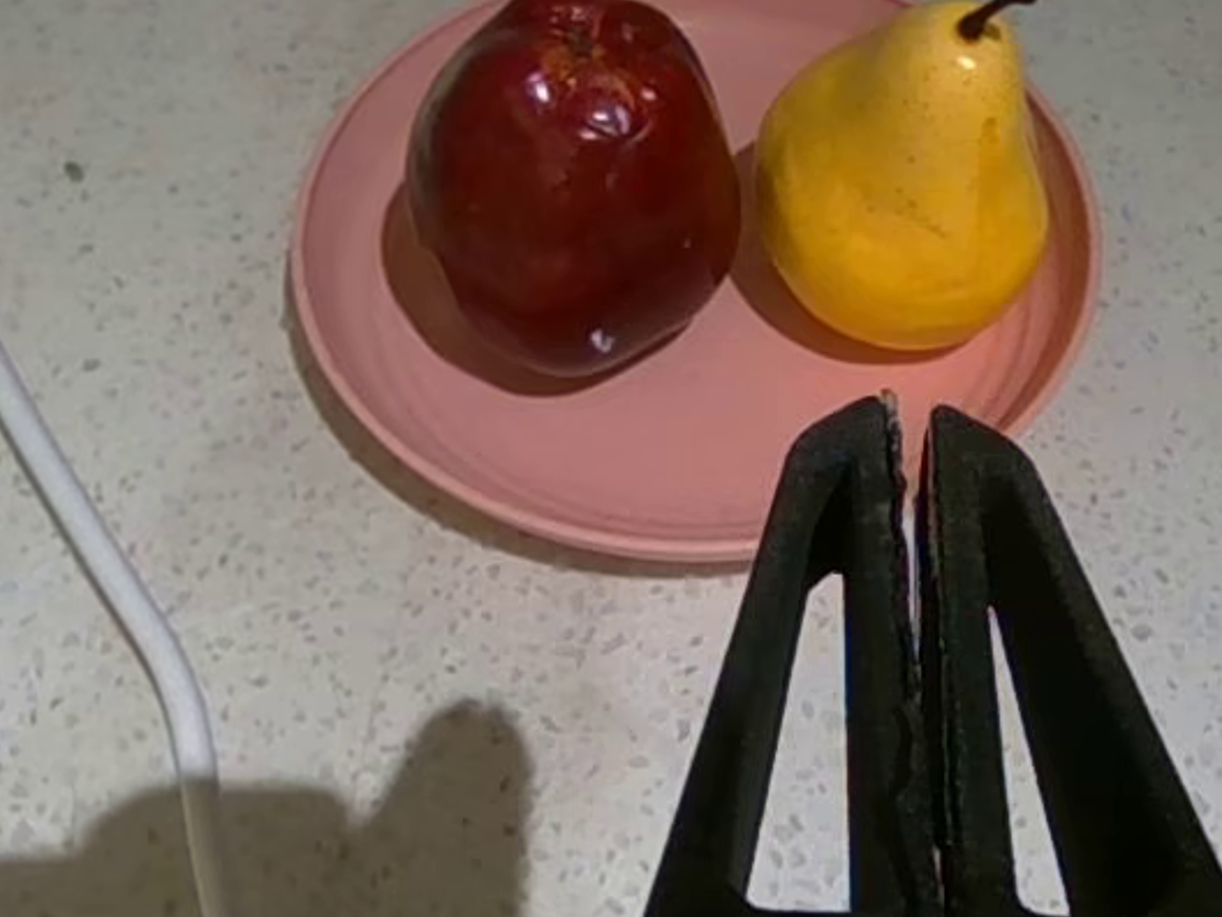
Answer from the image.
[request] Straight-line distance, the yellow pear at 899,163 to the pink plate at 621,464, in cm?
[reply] 9.6
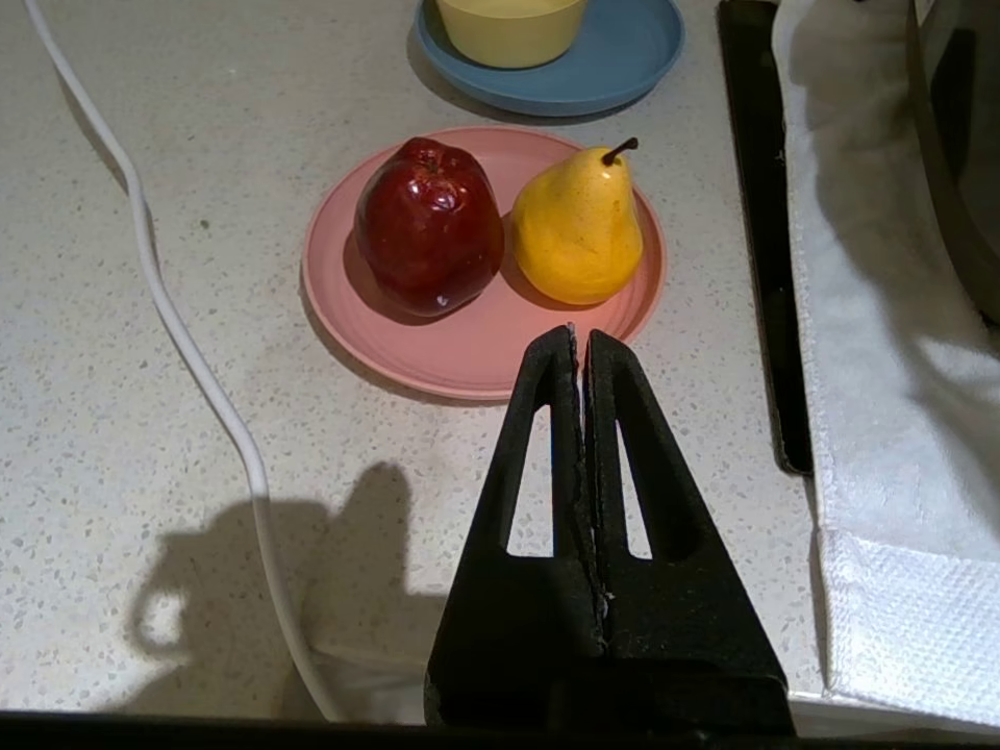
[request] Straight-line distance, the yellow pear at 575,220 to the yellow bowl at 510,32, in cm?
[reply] 21.2
